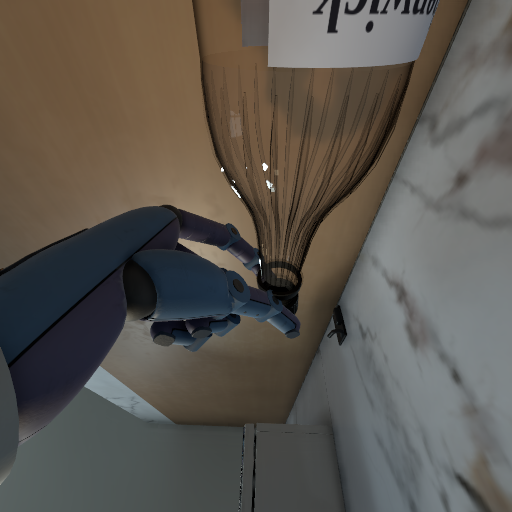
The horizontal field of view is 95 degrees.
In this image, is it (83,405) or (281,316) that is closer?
(281,316)

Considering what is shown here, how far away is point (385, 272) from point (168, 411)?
1.144 meters

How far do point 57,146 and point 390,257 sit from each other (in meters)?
0.337

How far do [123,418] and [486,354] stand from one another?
1.628 metres

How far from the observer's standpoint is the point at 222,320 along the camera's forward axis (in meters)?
0.137

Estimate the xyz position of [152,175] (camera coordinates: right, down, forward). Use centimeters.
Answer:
(-10.5, -8.2, 23.7)

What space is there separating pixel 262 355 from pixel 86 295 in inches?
21.26

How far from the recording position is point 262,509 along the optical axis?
1.102ft

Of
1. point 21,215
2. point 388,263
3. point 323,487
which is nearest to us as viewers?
point 388,263

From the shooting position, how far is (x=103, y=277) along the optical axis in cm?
7.0

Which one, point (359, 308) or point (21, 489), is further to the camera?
point (21, 489)

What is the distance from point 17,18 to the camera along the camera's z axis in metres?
0.159

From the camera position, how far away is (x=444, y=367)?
161mm

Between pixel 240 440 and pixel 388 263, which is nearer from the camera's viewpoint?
pixel 388 263

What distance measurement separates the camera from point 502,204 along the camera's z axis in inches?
4.89

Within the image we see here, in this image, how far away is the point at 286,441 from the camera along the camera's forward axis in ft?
1.279

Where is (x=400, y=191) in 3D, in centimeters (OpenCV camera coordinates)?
(13.4, -6.0, 21.7)

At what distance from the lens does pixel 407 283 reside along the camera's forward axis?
20.4 centimetres

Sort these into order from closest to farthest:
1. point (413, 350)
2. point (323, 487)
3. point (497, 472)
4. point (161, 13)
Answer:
point (497, 472) → point (161, 13) → point (413, 350) → point (323, 487)

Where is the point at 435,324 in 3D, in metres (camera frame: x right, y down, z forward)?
(0.131, 0.050, 0.170)

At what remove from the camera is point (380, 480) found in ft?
0.794

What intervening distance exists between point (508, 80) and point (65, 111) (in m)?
0.305

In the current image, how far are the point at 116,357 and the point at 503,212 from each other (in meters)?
0.729
